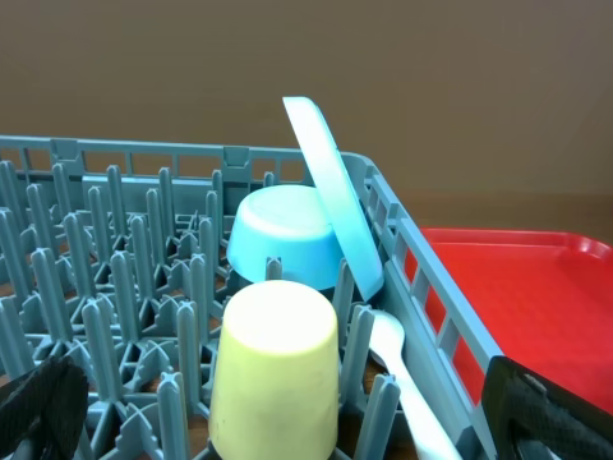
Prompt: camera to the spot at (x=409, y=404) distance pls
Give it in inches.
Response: 10.1 inches

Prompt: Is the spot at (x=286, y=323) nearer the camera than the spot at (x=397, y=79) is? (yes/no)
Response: yes

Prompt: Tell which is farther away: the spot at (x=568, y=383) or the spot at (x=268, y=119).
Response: the spot at (x=268, y=119)

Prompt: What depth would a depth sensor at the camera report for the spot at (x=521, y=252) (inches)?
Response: 19.9 inches

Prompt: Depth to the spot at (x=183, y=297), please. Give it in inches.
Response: 14.3 inches

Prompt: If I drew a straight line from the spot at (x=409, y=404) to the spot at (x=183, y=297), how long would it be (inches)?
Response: 8.2 inches

